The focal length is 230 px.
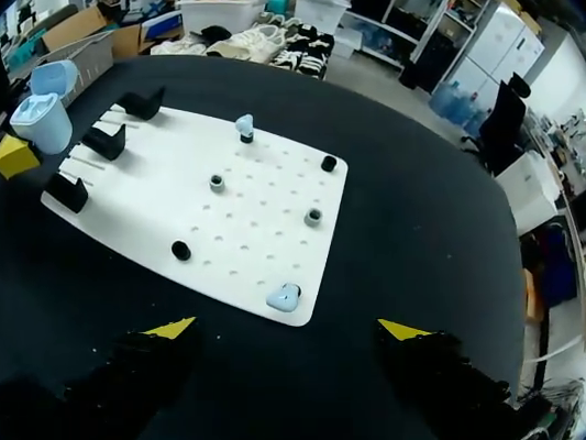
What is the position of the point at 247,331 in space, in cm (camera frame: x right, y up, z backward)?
(-3.1, -7.7, -14.5)

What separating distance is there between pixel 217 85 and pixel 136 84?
0.443 ft

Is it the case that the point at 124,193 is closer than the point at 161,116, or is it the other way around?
the point at 124,193

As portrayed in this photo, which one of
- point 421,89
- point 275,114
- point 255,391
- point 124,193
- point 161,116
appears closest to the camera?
point 255,391

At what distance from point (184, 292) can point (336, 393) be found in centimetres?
13.6

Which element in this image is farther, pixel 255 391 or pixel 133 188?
pixel 133 188

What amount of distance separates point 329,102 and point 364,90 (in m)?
2.011

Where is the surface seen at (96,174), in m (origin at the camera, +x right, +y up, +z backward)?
(-0.188, 0.049, -0.161)

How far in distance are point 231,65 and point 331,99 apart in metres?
0.165

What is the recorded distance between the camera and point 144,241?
5.80 inches

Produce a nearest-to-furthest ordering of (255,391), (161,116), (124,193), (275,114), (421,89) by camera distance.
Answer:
(255,391) → (124,193) → (161,116) → (275,114) → (421,89)

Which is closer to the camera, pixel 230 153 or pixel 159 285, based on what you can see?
pixel 159 285

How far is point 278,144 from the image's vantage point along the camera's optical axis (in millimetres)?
214

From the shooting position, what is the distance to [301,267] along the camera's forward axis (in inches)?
6.48

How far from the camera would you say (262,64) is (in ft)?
1.018

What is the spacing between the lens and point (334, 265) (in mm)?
180

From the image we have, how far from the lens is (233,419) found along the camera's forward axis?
112mm

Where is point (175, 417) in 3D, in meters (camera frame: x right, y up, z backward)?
(-0.083, -0.138, -0.103)

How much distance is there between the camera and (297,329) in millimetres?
152

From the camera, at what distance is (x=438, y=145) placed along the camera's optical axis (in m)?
0.310

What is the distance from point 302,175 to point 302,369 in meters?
0.157

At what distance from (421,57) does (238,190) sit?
3083 millimetres

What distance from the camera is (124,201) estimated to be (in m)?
0.157
